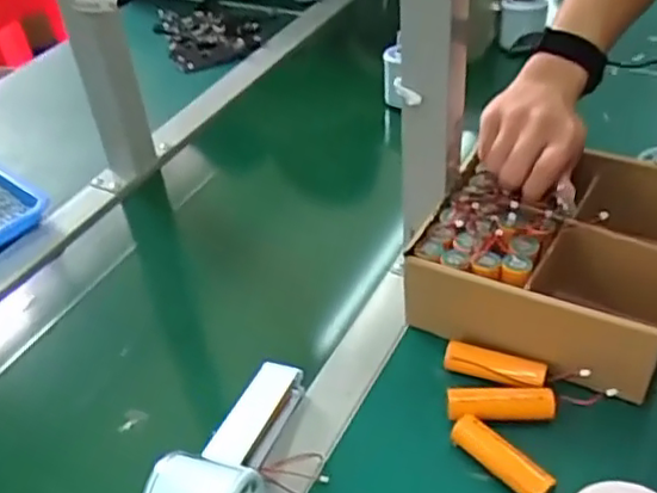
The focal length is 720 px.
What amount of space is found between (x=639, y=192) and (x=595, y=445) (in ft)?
0.778

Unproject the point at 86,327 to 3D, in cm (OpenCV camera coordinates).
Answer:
(-37.1, 12.4, 109.6)

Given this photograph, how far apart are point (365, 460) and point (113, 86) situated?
0.447 m

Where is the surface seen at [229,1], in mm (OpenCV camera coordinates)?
(-153, -377, 1119)

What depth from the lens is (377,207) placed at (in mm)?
1597

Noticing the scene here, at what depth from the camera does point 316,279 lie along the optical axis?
165.4 cm

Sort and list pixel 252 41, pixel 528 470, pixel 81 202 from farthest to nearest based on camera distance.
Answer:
pixel 252 41
pixel 81 202
pixel 528 470

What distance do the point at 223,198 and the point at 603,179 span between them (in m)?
1.000

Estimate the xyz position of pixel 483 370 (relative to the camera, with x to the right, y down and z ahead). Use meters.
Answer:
(0.113, 0.090, 0.528)

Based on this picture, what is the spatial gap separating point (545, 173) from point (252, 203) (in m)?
1.049

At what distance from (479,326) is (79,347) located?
0.760 metres

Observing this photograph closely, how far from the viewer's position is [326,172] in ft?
4.960

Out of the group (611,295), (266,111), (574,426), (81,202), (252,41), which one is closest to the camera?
(574,426)

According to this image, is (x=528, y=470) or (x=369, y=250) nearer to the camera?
(x=528, y=470)

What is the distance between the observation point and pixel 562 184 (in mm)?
543

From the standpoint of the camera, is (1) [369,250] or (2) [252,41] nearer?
(2) [252,41]

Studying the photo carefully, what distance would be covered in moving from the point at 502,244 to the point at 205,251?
1102 millimetres

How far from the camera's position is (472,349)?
0.538m

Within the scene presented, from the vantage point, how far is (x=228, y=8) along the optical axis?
111.5 cm

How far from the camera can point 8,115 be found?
873mm

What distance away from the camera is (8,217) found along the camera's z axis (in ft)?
2.330

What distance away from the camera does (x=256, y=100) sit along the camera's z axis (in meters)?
1.364

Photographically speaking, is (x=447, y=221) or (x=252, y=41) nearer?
(x=447, y=221)
